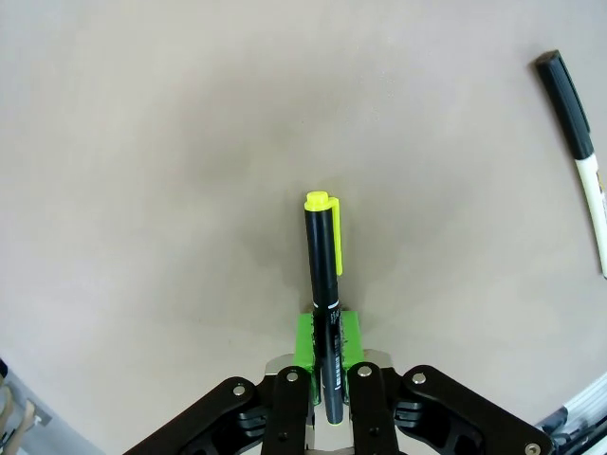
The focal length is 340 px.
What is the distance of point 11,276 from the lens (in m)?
0.159

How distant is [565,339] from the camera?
168mm

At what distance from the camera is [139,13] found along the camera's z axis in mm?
109

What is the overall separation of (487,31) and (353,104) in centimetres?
6.7

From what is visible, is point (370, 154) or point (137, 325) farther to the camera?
point (137, 325)

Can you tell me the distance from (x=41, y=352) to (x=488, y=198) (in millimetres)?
290

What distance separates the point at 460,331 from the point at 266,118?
0.142 metres

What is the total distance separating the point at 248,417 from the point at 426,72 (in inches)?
5.39

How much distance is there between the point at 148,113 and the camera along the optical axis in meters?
0.125

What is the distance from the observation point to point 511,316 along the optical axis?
0.160 metres

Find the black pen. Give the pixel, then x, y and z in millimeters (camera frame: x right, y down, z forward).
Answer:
[322,250], at (8, 8, 128)

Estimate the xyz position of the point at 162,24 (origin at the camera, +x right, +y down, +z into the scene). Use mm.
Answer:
(-55, -82, 111)

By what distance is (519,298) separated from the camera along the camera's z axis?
0.510 ft

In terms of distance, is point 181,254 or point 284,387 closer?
point 284,387

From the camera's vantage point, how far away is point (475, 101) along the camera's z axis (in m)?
0.120

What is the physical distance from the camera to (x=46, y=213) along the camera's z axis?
143 millimetres

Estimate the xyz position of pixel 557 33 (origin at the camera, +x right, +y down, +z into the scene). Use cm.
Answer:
(11.6, -8.9, 10.5)

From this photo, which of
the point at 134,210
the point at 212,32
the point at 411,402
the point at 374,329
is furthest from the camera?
the point at 374,329
